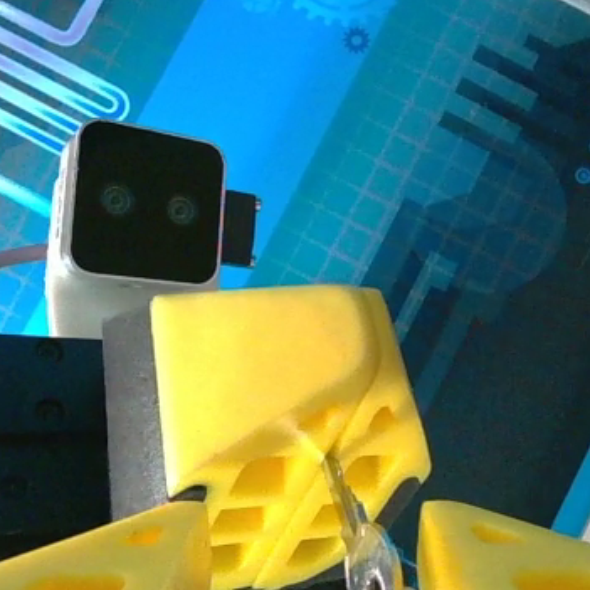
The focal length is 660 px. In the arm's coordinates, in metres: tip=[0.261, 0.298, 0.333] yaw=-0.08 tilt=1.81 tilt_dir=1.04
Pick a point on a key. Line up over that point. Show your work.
Key: at (338, 489)
Spot straight below the gripper: (313, 535)
Offset right in the picture ~ 0.005 m
Offset up in the picture ~ 0.010 m
Picture right, in the arm's axes = (cos(yaw), sin(yaw)) = (cos(-0.08), sin(-0.08)) = (0.997, -0.080)
Picture up, in the arm's axes = (-sin(yaw), cos(yaw)) = (0.080, 0.997)
Move = offset right * picture right + offset up * picture up = 0.005 * (0.997, -0.080) + 0.010 * (0.080, 0.997) = (0.006, 0.010) m
New position = tip + move = (0.261, 0.298) + (0.006, 0.010) = (0.267, 0.308) m
Distance to move = sqrt(0.006**2 + 0.010**2) = 0.012 m
Lined up before moving (within 0.02 m)? 0.012 < 0.02, so yes
